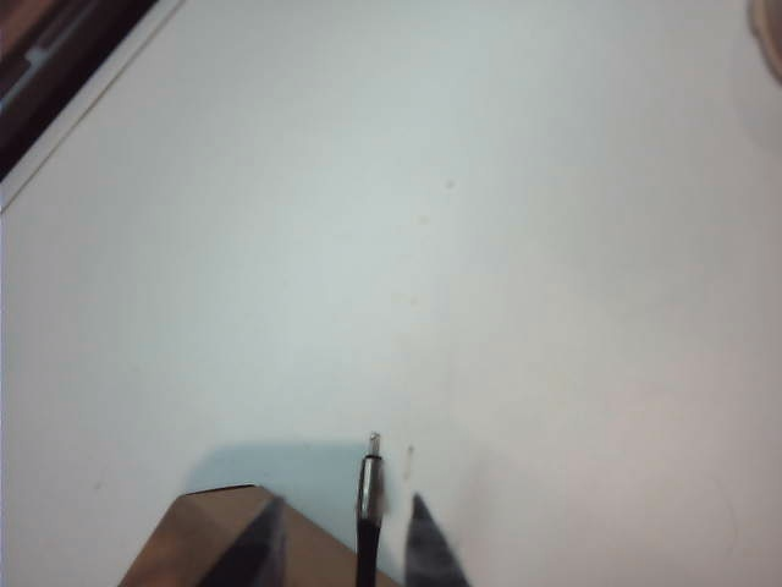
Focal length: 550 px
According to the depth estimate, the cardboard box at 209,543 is 0.171 m from the camera.
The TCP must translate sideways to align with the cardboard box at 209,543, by 0.050 m to the left.
